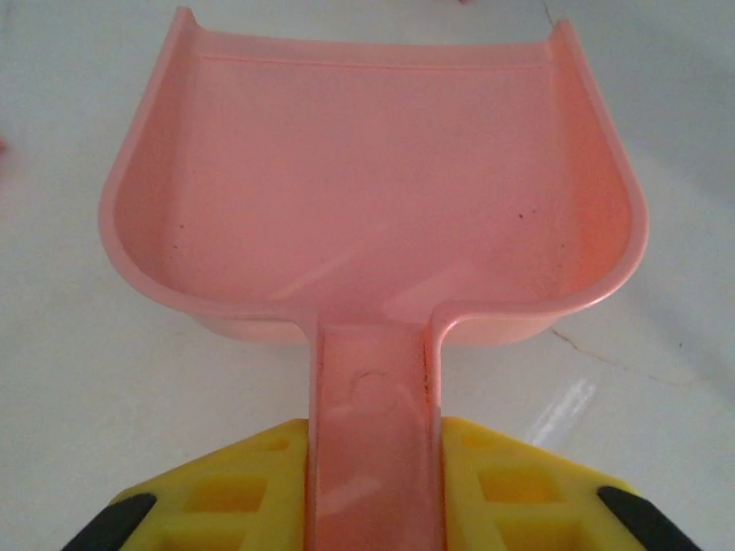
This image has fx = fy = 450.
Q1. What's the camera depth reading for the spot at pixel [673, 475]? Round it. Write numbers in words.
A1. Nineteen centimetres

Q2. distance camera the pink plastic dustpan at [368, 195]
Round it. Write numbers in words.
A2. Fifteen centimetres

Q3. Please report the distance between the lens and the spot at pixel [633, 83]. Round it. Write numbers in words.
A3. Twenty-three centimetres

